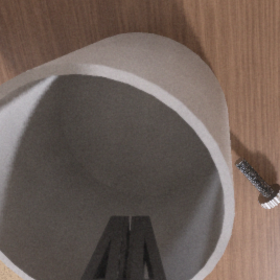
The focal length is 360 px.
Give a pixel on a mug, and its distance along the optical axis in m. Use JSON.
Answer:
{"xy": [102, 161], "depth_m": 0.197}

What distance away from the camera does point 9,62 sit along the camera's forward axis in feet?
0.626

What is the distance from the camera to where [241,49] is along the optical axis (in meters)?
0.165

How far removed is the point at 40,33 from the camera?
0.182 m

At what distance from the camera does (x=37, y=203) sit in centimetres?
15.8

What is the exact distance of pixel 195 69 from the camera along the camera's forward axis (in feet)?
0.468

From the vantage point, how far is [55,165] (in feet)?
0.593

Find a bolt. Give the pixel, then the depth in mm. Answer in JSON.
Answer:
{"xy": [268, 192], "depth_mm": 179}

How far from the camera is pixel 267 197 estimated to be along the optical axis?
7.07 inches

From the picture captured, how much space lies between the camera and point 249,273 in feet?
0.694
